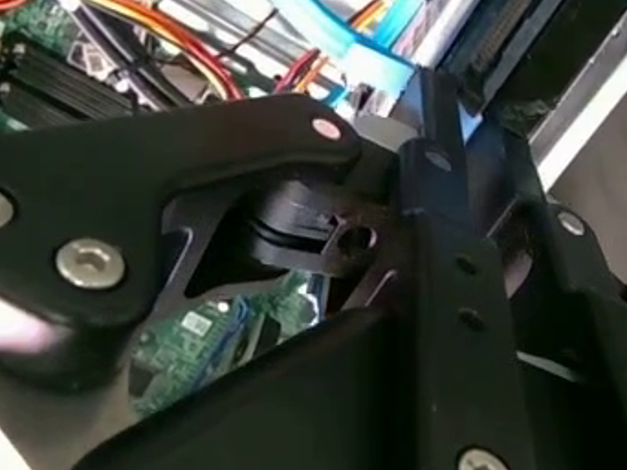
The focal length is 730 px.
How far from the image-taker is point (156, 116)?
0.321 ft

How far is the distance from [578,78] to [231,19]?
0.649 ft

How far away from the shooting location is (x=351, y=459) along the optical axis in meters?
0.069

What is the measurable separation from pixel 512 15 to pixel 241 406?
114 millimetres

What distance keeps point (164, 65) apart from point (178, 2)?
0.141ft

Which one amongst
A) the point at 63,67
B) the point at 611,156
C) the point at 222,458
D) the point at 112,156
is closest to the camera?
the point at 222,458

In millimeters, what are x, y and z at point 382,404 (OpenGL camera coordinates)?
(7, -17, -76)

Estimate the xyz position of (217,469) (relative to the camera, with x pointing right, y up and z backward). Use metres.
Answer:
(-0.008, -0.020, -0.064)

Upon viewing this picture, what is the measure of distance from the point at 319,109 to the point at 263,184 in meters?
0.020

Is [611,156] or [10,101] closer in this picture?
[611,156]

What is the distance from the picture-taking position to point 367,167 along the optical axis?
0.373 ft

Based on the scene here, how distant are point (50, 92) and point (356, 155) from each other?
25.1 cm

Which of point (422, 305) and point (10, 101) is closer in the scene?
point (422, 305)

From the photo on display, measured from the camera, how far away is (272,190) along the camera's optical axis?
10.5cm

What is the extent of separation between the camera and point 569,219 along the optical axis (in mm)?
119

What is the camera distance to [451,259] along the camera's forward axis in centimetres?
9.1

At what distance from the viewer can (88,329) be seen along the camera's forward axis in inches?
2.76

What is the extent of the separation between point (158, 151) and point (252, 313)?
0.877ft

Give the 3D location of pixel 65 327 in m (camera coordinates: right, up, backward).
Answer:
(-0.022, -0.008, -0.069)

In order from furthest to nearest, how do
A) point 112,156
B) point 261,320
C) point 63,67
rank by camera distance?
1. point 261,320
2. point 63,67
3. point 112,156

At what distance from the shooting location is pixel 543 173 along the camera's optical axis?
165 millimetres

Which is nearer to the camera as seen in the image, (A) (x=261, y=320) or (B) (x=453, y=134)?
(B) (x=453, y=134)

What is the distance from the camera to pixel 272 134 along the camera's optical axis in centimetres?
10.4
